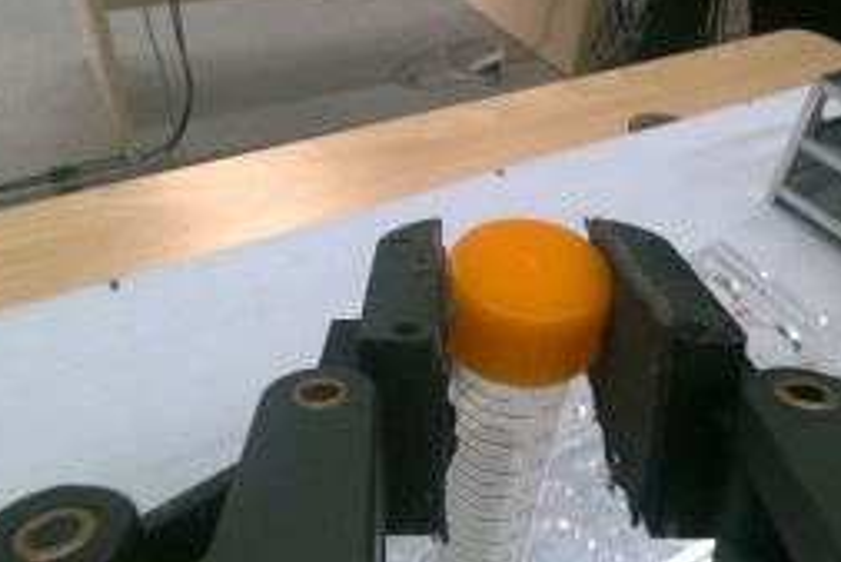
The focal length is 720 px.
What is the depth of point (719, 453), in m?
0.078
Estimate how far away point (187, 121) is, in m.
1.710
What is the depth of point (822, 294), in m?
0.335
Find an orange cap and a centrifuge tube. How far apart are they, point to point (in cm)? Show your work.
Orange cap: at (523, 294), depth ≈ 9.1 cm
Centrifuge tube: at (516, 394), depth ≈ 9.4 cm
Gap in the image plane ≈ 1.3 cm
Depth gap = 9.4 - 9.1 = 0.3 cm
Distance = √(gap in the image plane² + depth gap²) = √(1.3² + 0.3²) = 1.3 cm
